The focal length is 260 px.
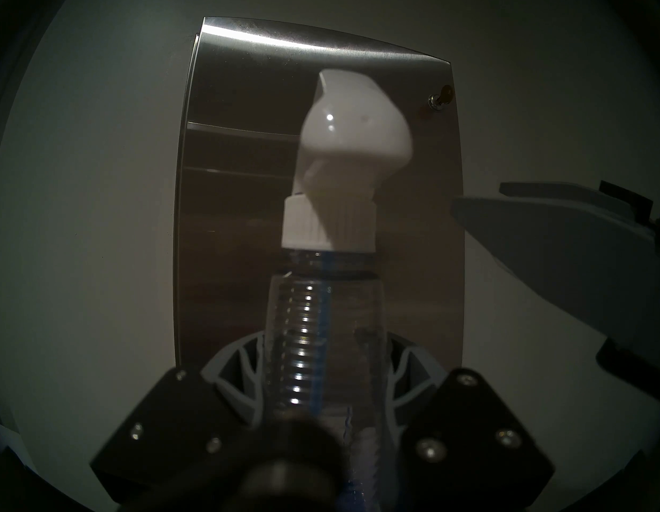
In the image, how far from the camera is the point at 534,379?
15.97 inches

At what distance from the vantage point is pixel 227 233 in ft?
0.754

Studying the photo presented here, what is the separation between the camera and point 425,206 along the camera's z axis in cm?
28.4

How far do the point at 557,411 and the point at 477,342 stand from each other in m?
0.307

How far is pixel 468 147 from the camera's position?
372 millimetres

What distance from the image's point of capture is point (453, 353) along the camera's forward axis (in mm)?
292

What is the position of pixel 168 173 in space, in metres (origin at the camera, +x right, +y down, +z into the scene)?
(-0.175, -0.090, 0.262)

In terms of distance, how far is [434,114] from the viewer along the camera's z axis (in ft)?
0.949

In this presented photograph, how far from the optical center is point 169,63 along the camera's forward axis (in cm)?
25.9

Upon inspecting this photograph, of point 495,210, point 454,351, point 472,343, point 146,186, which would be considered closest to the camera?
point 495,210

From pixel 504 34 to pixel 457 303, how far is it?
1.813 feet

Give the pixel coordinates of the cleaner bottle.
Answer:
(316, 324)

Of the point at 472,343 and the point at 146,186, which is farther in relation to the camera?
the point at 472,343

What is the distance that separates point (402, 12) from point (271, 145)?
349 millimetres

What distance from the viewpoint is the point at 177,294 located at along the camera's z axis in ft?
0.716

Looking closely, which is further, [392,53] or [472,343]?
[472,343]

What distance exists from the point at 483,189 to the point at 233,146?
0.355 meters

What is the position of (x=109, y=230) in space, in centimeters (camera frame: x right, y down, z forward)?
(-23.6, -2.7, 24.4)
